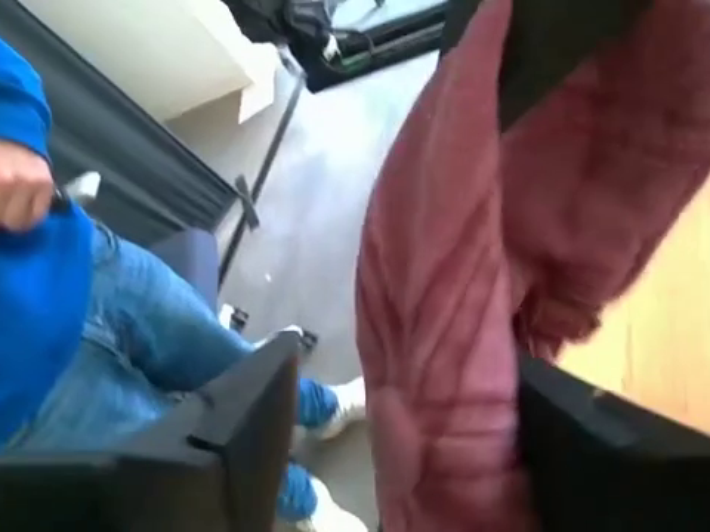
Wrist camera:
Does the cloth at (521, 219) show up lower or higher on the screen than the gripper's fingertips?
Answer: higher
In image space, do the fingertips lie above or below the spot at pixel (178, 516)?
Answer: above
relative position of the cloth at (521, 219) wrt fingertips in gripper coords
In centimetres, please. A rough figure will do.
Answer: 3 cm to the right, then 3 cm up, then 2 cm forward
